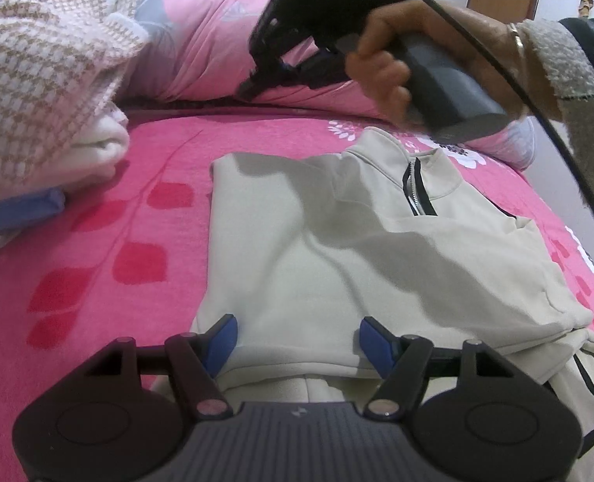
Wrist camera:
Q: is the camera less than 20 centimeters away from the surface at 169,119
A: no
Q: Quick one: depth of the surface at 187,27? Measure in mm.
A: That's 280 millimeters.
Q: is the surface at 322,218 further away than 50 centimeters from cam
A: no
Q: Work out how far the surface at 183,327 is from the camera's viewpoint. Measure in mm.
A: The surface at 183,327 sits about 160 millimeters away.
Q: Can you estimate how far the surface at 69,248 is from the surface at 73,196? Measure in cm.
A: Roughly 7.5 centimeters in a straight line.
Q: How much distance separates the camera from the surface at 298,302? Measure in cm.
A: It's about 16.4 centimeters away.
